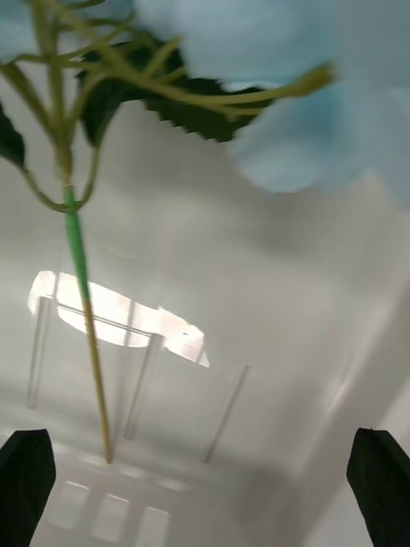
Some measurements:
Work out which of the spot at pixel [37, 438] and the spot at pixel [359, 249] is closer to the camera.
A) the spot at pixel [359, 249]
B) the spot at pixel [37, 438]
B)
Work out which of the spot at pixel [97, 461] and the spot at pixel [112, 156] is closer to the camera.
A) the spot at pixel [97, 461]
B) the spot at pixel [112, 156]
B)
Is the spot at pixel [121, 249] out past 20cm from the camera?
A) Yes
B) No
B)
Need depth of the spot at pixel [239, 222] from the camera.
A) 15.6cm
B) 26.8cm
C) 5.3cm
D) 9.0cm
A)
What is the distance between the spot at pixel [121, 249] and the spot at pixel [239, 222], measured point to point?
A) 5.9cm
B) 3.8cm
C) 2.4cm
A)
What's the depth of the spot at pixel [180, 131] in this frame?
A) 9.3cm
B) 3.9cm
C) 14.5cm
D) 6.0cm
C)
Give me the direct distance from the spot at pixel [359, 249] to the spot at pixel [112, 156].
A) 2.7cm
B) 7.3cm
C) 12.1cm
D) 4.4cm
C)
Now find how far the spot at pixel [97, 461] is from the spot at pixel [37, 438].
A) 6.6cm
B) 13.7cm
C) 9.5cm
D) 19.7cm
B)
